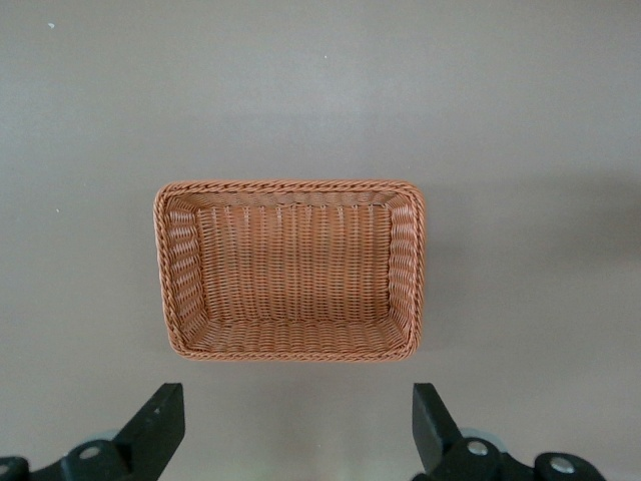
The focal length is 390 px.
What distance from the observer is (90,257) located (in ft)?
1.850

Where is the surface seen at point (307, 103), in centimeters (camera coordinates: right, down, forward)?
(-2.1, -18.8, 51.6)

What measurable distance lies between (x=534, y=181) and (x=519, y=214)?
0.160 ft

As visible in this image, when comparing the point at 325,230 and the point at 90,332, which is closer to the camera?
the point at 325,230

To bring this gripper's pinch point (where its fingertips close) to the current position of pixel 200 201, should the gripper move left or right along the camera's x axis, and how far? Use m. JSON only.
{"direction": "left", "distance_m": 0.152}

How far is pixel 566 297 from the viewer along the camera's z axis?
0.564 meters

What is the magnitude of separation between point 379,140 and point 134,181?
34.4 cm

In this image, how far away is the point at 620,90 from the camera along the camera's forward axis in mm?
505

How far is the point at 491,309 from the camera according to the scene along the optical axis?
0.570 meters

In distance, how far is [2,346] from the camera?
0.595m

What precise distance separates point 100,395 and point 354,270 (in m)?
0.449

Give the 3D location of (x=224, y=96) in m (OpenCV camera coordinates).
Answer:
(-0.132, -0.198, 0.516)

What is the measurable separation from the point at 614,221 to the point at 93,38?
2.459 feet

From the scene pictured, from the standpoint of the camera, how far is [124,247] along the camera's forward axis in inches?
22.04

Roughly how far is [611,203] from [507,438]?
38.9 cm

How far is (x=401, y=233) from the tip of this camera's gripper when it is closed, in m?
0.381

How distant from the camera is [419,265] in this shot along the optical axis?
0.493 m

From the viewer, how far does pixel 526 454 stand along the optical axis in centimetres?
61.9

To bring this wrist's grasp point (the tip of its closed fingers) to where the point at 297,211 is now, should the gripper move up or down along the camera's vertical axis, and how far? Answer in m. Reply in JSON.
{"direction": "up", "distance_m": 0.108}

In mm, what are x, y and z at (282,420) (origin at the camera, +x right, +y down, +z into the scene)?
(-65, 278, 613)

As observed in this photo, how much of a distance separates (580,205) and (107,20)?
682 mm

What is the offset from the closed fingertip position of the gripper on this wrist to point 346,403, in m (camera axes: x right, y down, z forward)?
(0.045, 0.185, 0.441)

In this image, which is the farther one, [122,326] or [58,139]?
[122,326]

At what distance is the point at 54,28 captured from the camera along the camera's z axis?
502 millimetres

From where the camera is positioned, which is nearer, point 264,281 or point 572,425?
point 264,281
